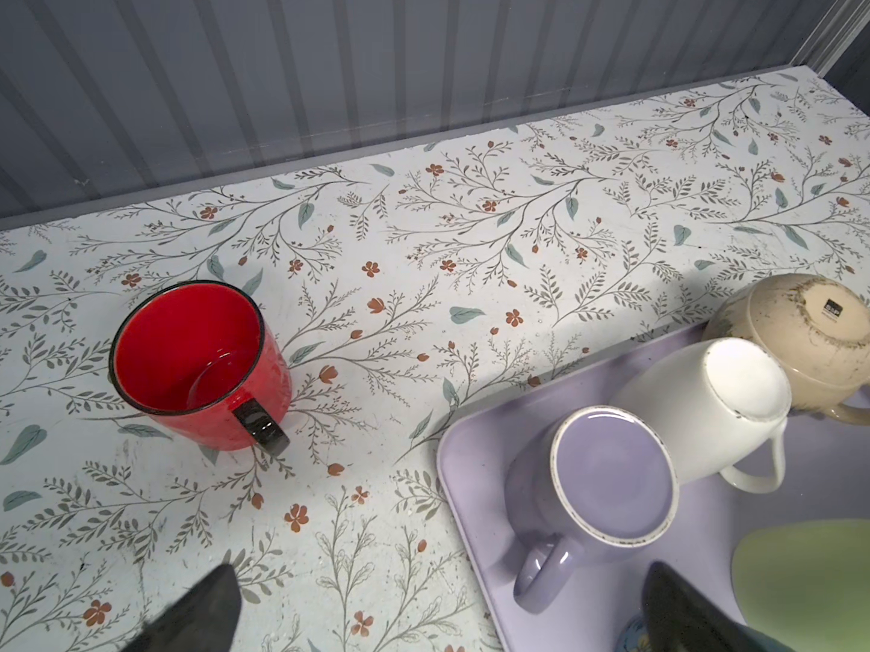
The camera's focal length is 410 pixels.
Which side should I shove the lilac tray at pixel [858, 471] from, right or left, so it slides out of the frame across the more distant side edge?
Right
In a copy of this image mirrored left-to-right, is the beige mug at pixel [802, 316] to the right or left of the red mug at pixel [200, 371]?
Left
In the camera view, which side of the purple mug at pixel [590, 486], right or left, faces toward the gripper?
Left
If the purple mug at pixel [590, 486] were spun around to face directly away from the beige mug at pixel [802, 316], which side of the picture would it be facing, right or left?
Left
